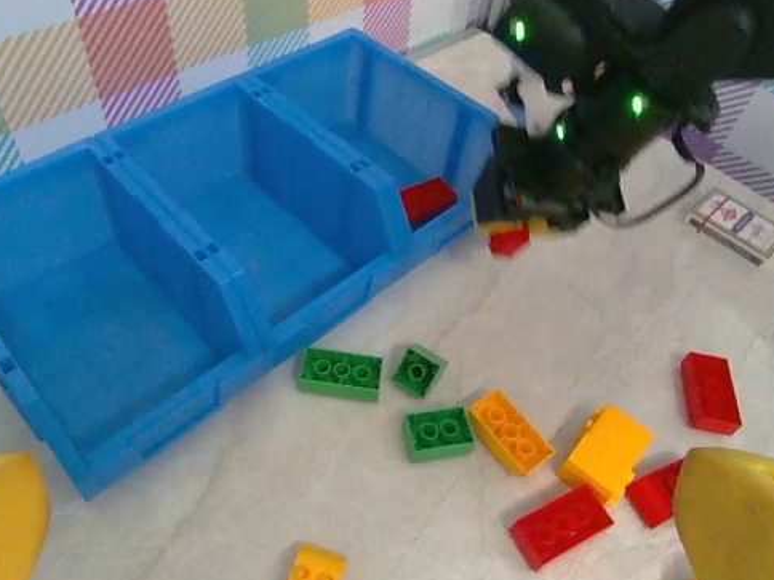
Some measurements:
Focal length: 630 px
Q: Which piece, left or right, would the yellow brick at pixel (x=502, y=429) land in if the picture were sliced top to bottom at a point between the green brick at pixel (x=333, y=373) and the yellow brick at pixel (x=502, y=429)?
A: right
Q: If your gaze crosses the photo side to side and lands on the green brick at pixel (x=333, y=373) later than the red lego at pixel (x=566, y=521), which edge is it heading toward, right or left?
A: left
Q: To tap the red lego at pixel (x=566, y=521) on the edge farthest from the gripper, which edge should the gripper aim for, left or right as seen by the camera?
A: right
